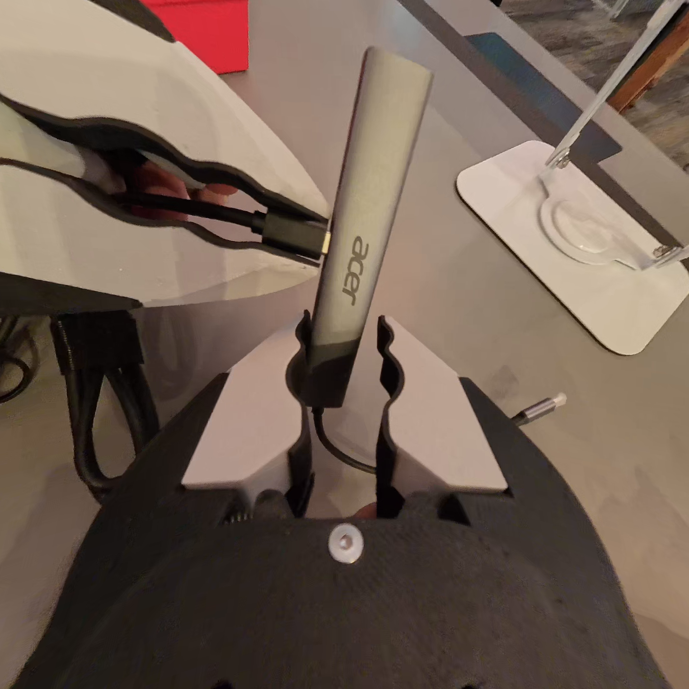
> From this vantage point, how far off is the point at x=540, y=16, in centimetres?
Around 223.1 cm.
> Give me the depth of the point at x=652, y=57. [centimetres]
About 163.9 cm.
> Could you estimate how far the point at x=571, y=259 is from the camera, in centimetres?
Close to 27.1 cm.
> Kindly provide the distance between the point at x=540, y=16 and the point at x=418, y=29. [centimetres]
Best guess: 314.5 cm.
